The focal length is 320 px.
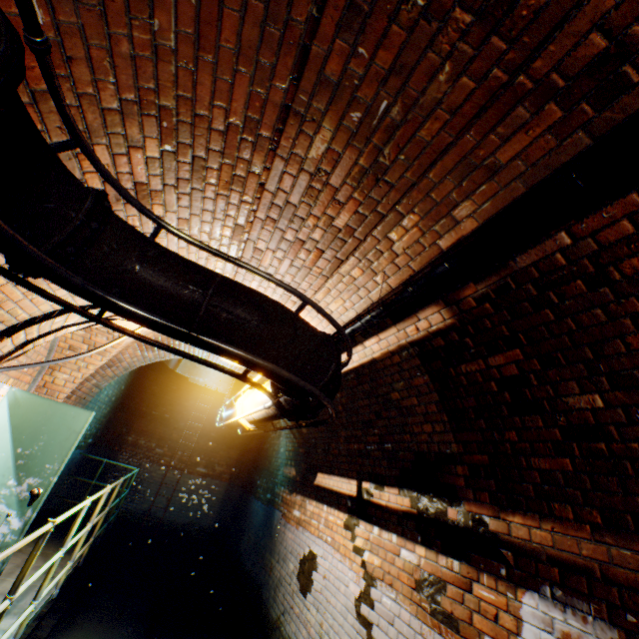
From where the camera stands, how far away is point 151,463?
32.9 feet

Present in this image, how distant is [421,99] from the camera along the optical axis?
1.50 m

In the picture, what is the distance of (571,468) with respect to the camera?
2.02 meters

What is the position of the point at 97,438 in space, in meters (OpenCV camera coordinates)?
(-6.16, 3.31, 8.86)

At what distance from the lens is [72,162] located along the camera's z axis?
194cm

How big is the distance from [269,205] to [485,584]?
3.27 m

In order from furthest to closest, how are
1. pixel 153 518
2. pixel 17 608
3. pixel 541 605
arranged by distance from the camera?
pixel 153 518 > pixel 17 608 > pixel 541 605

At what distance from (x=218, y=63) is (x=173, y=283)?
44.7 inches

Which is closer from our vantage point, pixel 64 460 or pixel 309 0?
pixel 309 0

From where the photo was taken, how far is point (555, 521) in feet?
6.83

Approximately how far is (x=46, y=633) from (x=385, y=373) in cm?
637

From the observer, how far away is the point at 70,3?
4.25 feet

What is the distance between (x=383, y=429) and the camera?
3850 millimetres

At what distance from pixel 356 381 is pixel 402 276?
6.16 ft

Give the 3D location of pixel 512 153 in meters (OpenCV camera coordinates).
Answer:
(0.99, -0.85, 1.64)

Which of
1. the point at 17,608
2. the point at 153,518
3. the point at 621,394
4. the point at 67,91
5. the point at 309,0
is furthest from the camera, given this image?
the point at 153,518

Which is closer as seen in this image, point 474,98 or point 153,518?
point 474,98

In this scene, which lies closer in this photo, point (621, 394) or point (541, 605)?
point (621, 394)

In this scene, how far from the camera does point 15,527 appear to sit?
3.63m

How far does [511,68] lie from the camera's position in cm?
132

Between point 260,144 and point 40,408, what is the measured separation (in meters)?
4.47

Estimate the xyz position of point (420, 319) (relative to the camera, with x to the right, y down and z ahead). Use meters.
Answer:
(0.89, 0.00, 2.79)

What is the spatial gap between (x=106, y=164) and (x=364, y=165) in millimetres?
1633
